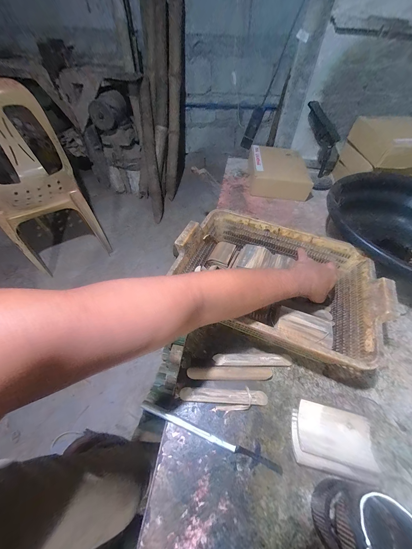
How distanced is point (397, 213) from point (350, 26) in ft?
1.84

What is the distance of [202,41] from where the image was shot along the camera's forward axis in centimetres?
121.5

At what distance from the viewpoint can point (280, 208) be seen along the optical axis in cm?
75.0

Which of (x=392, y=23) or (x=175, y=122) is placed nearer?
(x=392, y=23)

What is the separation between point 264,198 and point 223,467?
0.78 meters

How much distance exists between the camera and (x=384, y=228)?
0.67 m

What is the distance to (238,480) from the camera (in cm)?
31.7

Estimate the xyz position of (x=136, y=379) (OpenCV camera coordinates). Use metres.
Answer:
(-0.294, 0.444, 0.879)

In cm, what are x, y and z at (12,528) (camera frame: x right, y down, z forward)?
(-29.4, 38.6, 31.8)

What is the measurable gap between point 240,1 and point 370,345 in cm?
165.8

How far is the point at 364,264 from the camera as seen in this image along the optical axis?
46.7 cm

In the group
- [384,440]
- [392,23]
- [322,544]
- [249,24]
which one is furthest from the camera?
[249,24]

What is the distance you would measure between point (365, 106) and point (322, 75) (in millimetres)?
198

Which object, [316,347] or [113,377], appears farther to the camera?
[113,377]

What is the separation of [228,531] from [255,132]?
1.13 meters

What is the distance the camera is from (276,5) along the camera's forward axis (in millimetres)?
1096

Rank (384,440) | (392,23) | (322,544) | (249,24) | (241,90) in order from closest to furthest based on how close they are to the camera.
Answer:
1. (322,544)
2. (384,440)
3. (392,23)
4. (249,24)
5. (241,90)

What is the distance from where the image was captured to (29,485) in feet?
1.15

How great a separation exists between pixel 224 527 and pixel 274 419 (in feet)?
0.51

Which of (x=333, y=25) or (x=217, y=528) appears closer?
(x=217, y=528)

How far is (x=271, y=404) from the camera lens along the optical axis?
0.38 meters

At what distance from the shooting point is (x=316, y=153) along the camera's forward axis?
89.3 cm

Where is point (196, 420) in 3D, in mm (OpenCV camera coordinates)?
(-16, 251, 360)
